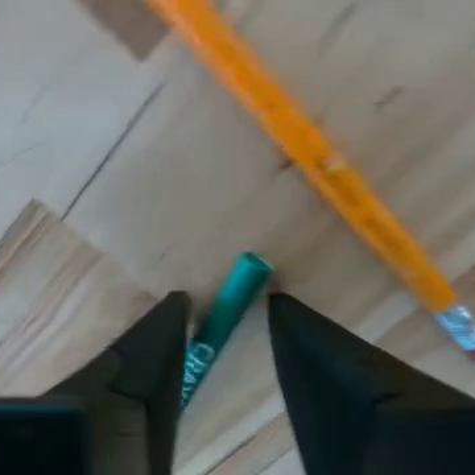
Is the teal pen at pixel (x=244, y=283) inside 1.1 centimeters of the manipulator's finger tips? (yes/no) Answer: No.
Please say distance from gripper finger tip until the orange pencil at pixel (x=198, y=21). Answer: Around 69 millimeters to the orange pencil at pixel (x=198, y=21).
